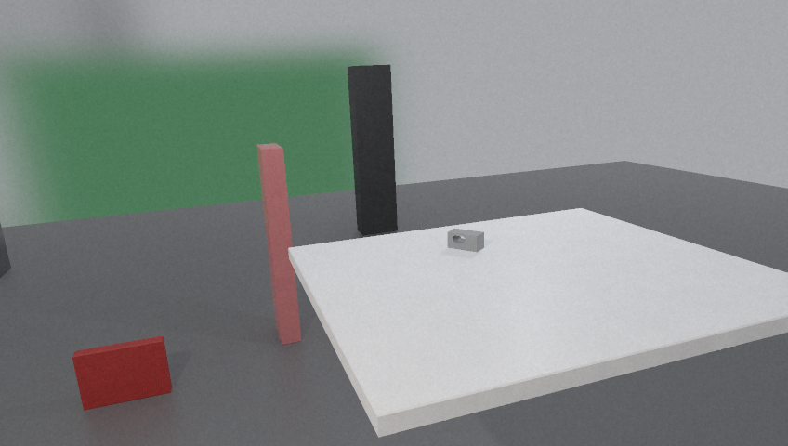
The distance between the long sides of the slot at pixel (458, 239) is 1.6 cm.
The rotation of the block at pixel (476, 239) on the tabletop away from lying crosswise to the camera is 34°.
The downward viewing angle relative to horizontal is 15°.
